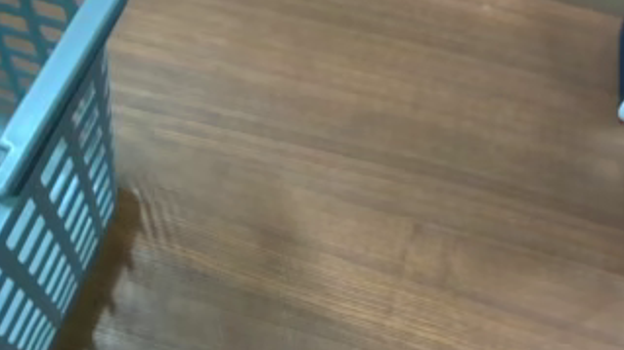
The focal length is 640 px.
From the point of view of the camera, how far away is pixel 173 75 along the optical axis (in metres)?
0.591

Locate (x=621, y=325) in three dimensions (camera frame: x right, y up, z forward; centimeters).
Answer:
(24.0, -11.9, 53.3)

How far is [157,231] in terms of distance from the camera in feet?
1.705

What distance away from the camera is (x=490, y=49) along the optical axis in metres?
0.644

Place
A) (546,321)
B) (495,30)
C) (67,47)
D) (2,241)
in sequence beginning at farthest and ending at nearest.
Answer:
(495,30) > (546,321) > (67,47) > (2,241)

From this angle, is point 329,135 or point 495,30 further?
point 495,30

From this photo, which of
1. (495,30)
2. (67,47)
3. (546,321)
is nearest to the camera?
(67,47)

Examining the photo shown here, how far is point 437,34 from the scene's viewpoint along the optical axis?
0.647 meters

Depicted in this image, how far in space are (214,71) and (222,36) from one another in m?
0.042

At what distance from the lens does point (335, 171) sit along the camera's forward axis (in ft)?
1.856

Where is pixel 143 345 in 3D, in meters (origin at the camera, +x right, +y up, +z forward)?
(-0.131, -0.132, 0.477)

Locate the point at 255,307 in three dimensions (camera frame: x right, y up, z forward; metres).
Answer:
(-0.046, -0.106, 0.502)

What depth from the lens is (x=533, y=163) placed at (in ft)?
1.940

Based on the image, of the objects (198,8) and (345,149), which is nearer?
(345,149)

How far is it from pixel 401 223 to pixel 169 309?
207 millimetres

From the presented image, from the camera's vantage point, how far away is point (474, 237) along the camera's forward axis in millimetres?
553

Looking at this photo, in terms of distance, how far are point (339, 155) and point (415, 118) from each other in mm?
82

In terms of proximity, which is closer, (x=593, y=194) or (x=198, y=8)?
(x=593, y=194)

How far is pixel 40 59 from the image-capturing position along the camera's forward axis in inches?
16.67

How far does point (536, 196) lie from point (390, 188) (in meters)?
0.126

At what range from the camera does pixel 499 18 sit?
663 millimetres

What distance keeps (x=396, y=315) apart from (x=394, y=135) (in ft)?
0.541

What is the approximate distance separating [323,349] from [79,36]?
32.2 cm
